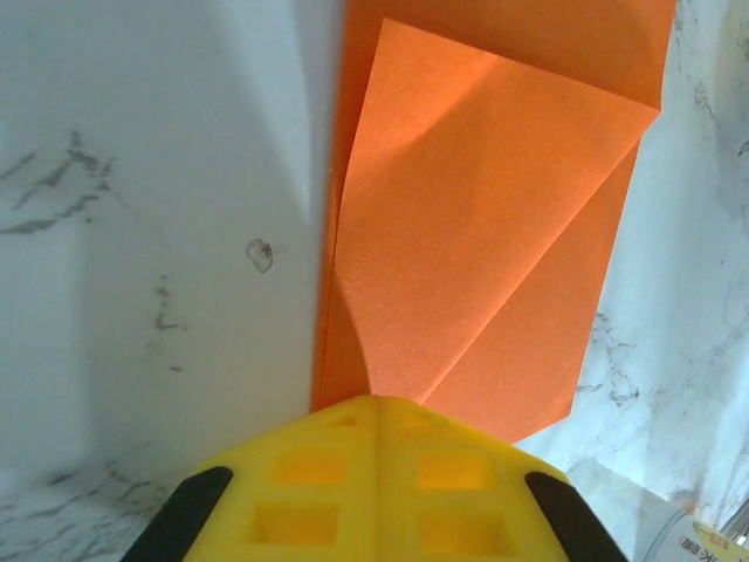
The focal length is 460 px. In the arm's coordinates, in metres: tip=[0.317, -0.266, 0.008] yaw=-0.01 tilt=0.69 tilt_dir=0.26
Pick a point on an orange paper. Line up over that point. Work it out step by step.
Orange paper: pixel (493, 122)
Where the gripper would land: (377, 421)
Error right in the image ≈ 0.024 m
Error up in the image ≈ 0.058 m
Image right, in the arm's axes = (cos(yaw), sin(yaw)) = (cos(-0.01), sin(-0.01)) = (1.000, -0.010)
Image up, in the arm's axes = (-sin(yaw), cos(yaw)) = (0.010, 1.000)
Move = error right × image right + error up × image up = 0.024 × (1.000, -0.010) + 0.058 × (0.010, 1.000) = (0.025, 0.058) m
Goal = tip + move = (0.317, -0.266) + (0.025, 0.058) = (0.342, -0.208) m
Distance to move = √(0.025² + 0.058²) = 0.063 m
Lined up already (within 0.02 m)? 0.063 ≥ 0.02, so no
